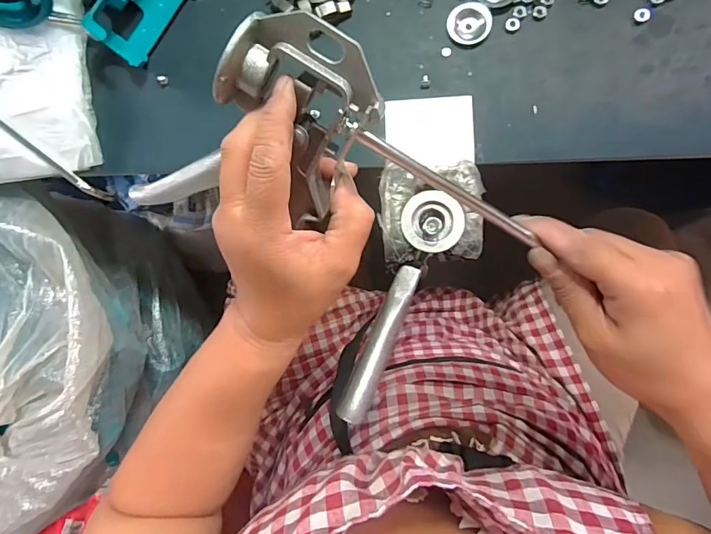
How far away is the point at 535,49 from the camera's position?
349 mm

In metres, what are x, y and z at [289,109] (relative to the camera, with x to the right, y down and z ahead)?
(-0.031, -0.073, 0.195)

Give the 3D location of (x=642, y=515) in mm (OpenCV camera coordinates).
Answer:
(161, 138, 264)

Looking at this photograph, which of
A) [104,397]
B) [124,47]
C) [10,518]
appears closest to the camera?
[10,518]

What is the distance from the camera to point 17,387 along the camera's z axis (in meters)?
0.369

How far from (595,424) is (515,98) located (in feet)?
1.135

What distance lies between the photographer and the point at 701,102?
0.336 metres

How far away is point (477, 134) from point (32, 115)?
0.394m

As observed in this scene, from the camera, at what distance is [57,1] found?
374mm

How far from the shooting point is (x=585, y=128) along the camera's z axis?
13.63 inches

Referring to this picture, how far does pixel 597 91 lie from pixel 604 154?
53mm

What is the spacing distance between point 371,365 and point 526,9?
31.1cm

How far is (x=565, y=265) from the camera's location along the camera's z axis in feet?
0.796

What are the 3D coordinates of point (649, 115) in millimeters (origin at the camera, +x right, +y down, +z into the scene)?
(230, -120, 340)

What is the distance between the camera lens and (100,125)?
0.386 m

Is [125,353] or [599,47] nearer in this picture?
[599,47]

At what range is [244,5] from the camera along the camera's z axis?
372 millimetres

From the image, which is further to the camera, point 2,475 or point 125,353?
point 125,353

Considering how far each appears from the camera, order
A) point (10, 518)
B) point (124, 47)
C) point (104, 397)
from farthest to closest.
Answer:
1. point (104, 397)
2. point (124, 47)
3. point (10, 518)

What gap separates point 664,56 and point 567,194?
0.697 meters

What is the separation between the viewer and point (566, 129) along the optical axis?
1.143 ft

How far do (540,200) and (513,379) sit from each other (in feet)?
2.338

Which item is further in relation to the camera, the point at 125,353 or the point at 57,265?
the point at 125,353
